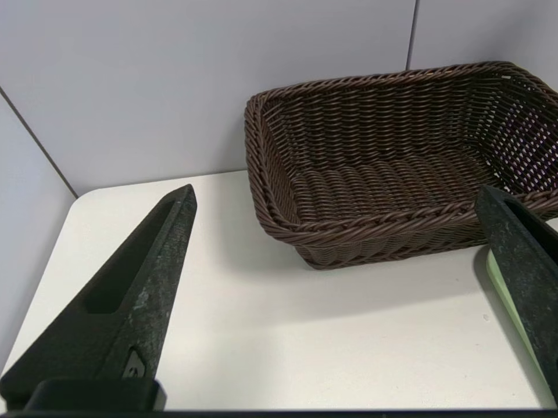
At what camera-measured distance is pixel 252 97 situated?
382mm

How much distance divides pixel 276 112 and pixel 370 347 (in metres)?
0.243

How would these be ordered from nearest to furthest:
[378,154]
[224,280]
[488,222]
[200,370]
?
[488,222] < [200,370] < [224,280] < [378,154]

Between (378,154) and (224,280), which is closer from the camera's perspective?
(224,280)

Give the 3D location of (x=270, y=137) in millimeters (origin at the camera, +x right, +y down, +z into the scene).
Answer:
(-8, -74, 389)

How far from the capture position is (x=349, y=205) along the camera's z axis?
39.5 centimetres

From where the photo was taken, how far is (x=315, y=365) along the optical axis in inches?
11.76

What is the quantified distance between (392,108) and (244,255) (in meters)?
0.223

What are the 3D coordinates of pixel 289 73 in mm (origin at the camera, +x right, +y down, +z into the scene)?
(12, -139, 383)

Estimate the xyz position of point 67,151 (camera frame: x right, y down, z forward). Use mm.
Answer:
(-236, -65, 432)

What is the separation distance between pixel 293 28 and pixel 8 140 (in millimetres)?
299

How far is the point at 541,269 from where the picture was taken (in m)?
0.082

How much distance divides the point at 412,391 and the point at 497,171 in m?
0.260

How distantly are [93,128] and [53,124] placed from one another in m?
0.040

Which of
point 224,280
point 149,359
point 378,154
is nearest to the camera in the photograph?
point 149,359

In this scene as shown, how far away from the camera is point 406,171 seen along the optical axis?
0.421m

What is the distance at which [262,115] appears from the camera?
379 mm

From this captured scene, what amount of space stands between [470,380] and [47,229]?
17.29 inches

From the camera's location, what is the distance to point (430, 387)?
27.7 centimetres

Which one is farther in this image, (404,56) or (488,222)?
(404,56)

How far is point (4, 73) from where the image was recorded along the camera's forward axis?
0.365m

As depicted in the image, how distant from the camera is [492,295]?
320 millimetres

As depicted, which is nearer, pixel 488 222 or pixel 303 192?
pixel 488 222
